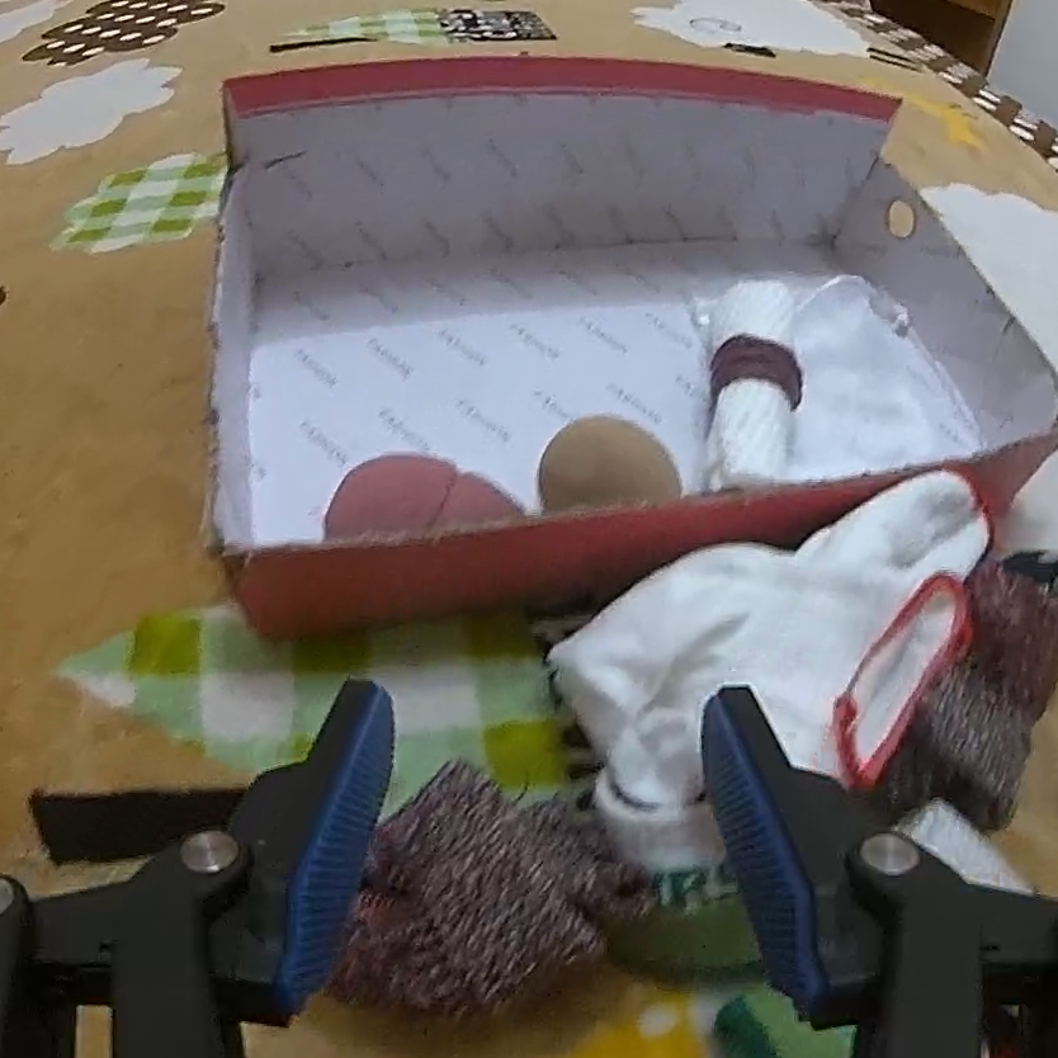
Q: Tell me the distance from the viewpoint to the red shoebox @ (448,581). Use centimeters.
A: 19.7 cm
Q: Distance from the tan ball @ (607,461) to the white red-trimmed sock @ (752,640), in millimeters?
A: 64 mm
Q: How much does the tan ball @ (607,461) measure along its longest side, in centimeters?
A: 3.7 cm
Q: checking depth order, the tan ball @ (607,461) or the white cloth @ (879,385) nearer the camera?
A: the tan ball
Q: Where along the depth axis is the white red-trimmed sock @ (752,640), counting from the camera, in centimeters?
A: 16.4 cm
